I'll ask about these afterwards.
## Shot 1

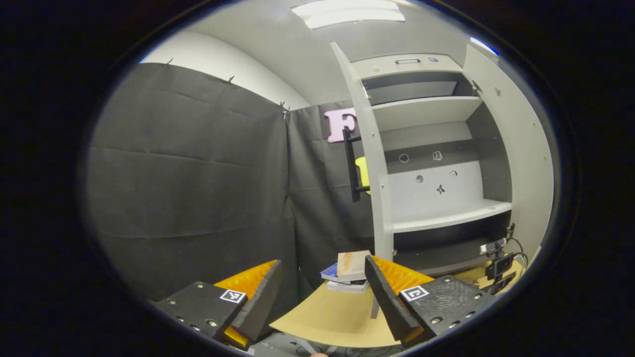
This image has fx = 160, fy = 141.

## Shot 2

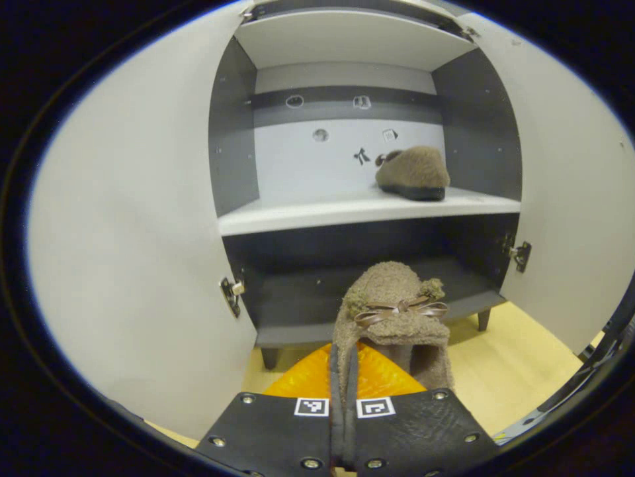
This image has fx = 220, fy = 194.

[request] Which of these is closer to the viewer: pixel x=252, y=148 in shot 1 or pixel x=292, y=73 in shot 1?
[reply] pixel x=252, y=148 in shot 1
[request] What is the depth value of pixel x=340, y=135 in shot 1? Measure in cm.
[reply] 113.5
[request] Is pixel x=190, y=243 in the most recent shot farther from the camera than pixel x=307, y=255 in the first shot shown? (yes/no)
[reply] no
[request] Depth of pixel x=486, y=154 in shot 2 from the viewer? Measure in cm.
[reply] 31.2
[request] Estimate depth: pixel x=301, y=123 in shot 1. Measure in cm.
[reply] 125.2
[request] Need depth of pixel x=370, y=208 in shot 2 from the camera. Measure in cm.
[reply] 23.5
